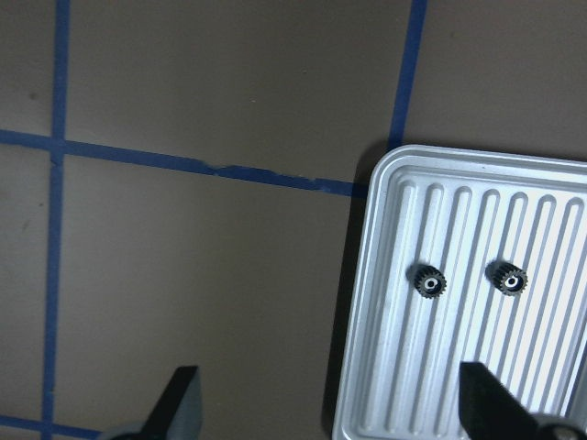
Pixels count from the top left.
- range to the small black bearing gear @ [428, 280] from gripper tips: 16.8 cm
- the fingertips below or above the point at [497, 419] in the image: above
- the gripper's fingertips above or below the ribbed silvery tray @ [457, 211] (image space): below
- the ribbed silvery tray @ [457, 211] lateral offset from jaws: 10.3 cm to the right
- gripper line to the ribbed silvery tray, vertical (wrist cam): 4.8 cm up
